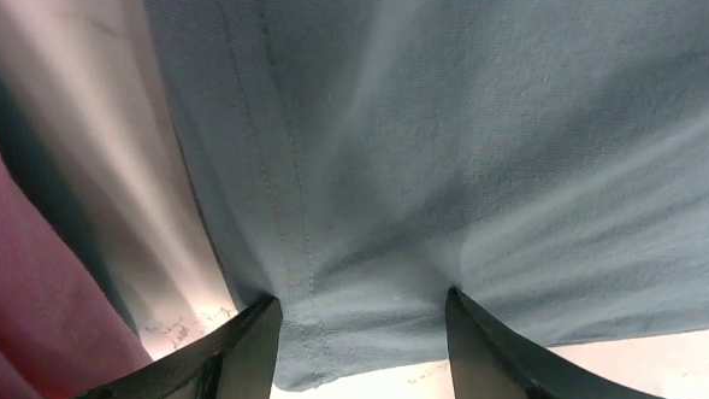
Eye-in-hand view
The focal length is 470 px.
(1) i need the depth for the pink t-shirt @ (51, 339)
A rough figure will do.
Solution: I'd estimate 10 centimeters.
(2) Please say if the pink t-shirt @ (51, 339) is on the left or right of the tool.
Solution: The pink t-shirt @ (51, 339)? left.
